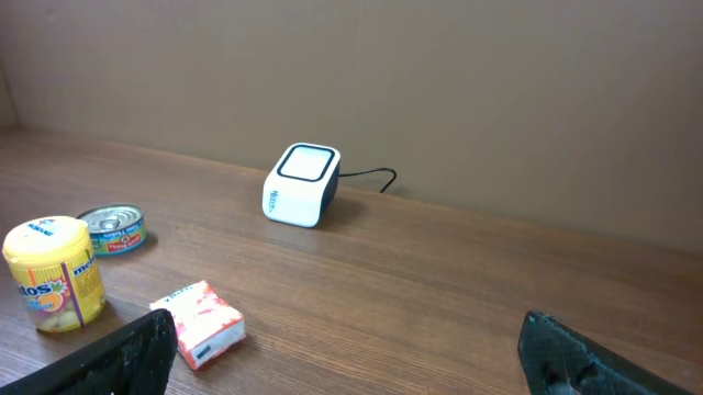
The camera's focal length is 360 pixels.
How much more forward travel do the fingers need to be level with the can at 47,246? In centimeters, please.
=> Around 17.3 cm.
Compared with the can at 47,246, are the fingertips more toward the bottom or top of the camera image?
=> Bottom.
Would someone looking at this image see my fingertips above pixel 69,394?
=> Yes.
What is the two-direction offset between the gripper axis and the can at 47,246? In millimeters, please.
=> 249 mm to the left, 87 mm down.
